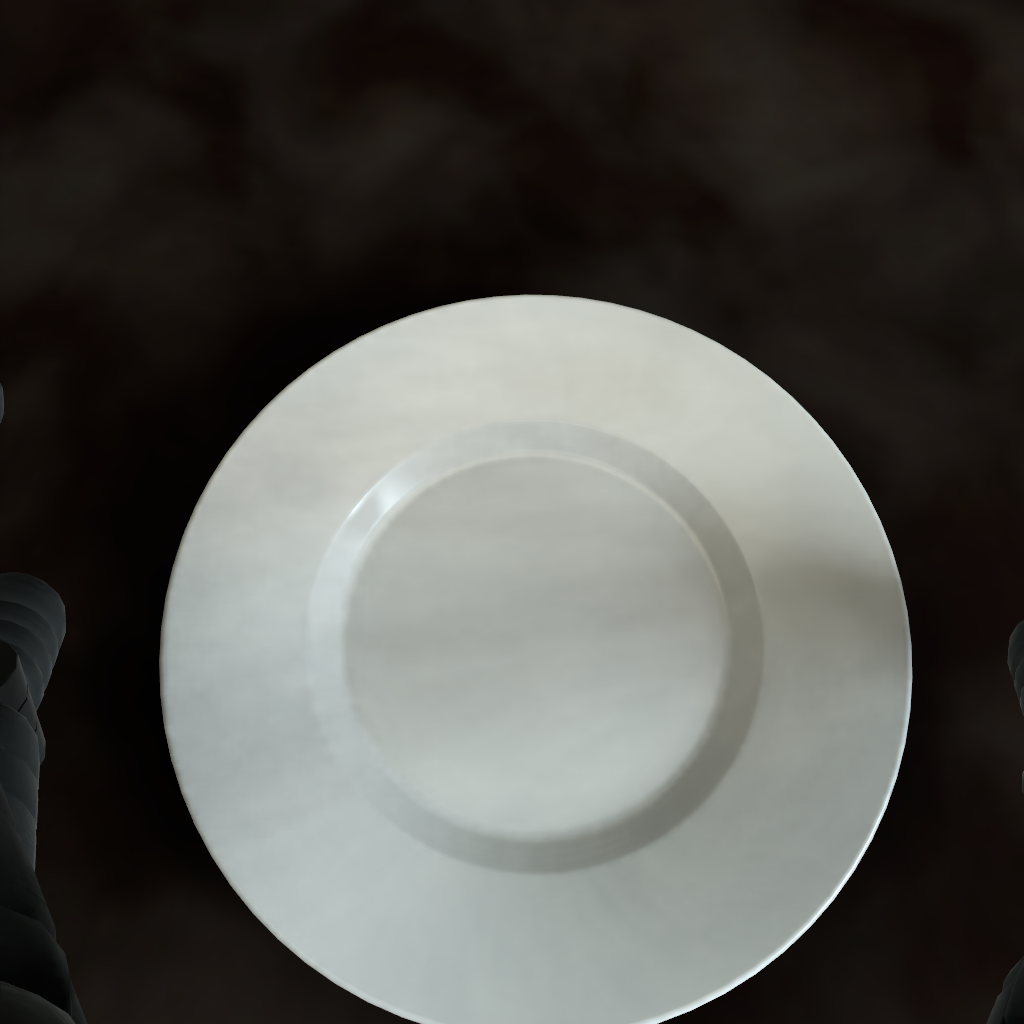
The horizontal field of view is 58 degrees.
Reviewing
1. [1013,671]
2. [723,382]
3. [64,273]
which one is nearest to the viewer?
[1013,671]

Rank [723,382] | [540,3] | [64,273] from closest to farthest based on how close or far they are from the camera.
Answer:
[723,382]
[64,273]
[540,3]

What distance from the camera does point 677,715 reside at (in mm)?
162

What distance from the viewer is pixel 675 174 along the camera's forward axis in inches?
8.08

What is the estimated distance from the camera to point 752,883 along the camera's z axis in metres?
0.14

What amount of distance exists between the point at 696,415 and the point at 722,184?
0.06 meters

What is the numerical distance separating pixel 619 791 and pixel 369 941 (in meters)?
0.05

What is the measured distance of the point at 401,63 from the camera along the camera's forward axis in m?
0.21

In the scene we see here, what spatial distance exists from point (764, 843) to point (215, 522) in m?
0.11

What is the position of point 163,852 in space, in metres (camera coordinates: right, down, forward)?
(-0.061, 0.059, 0.160)

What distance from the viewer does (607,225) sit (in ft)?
0.66

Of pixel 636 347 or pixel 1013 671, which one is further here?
pixel 636 347

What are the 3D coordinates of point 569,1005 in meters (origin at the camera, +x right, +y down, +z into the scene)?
(0.009, 0.074, 0.138)

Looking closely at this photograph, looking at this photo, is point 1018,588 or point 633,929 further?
point 1018,588

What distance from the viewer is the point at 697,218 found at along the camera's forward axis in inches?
7.93

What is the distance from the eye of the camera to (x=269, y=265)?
0.649 ft

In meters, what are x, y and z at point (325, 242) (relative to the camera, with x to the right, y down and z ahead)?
(-0.040, -0.058, 0.200)

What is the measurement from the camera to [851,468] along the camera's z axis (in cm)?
16.5

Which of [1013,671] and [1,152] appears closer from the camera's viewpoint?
[1013,671]

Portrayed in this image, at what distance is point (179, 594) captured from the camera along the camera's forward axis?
158 mm

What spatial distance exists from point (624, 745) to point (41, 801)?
0.10 meters

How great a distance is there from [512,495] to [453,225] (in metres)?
0.07

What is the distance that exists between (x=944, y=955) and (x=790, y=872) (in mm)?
35
